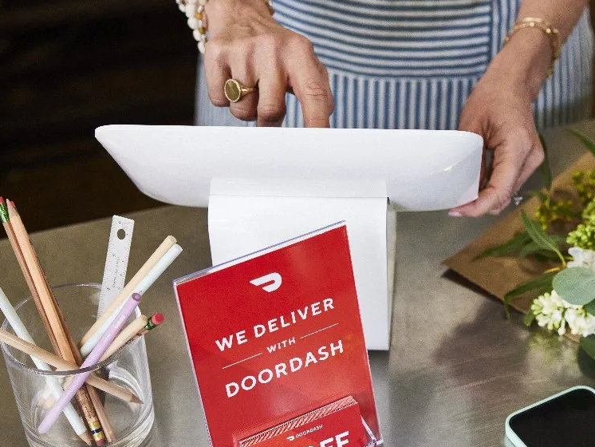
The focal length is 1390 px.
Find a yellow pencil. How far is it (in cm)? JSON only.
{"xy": [45, 319], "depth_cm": 92.5}
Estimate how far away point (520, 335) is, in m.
1.105
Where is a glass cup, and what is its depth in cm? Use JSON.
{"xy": [52, 381], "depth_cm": 93.0}
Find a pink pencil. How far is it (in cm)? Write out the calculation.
Pixel: (89, 362)
Endpoints: (40, 433), (138, 294)
Size in the image = √((138 − 40)² + (433 − 294)²) = 170 px
Physical size ≈ 11.2 cm
Depth = focal length × physical size ÷ size in the image = 1390 × 11.2 ÷ 170 = 91.6 cm
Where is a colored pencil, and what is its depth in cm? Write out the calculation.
Pixel: (45, 305)
Endpoints: (1, 198), (101, 445)
Size in the image = √((101 − 1)² + (445 − 198)²) = 266 px
Physical size ≈ 17.6 cm
Depth = focal length × physical size ÷ size in the image = 1390 × 17.6 ÷ 266 = 92.0 cm
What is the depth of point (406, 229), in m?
1.215
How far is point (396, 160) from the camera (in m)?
0.945
